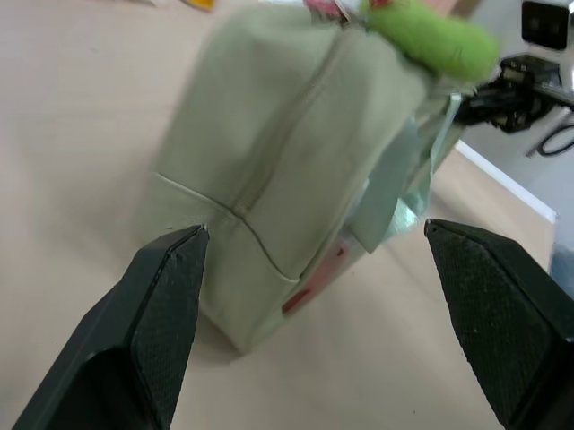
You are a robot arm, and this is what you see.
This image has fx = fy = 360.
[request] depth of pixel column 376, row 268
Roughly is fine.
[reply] 30 cm
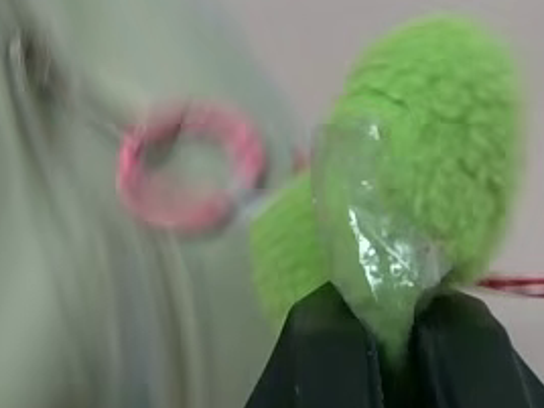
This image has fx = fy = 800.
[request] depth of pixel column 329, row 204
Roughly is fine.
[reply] 8 cm
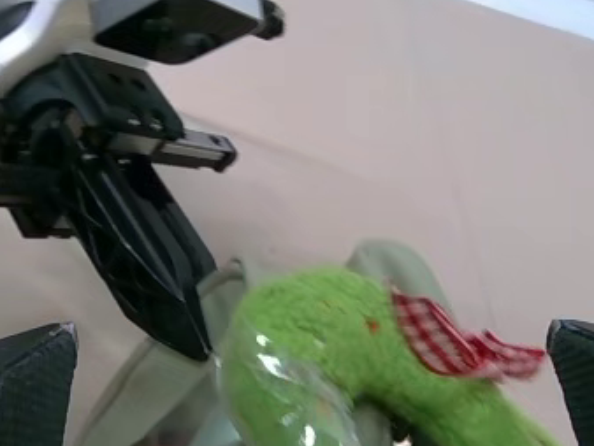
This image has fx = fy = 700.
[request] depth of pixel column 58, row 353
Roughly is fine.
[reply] 9 cm
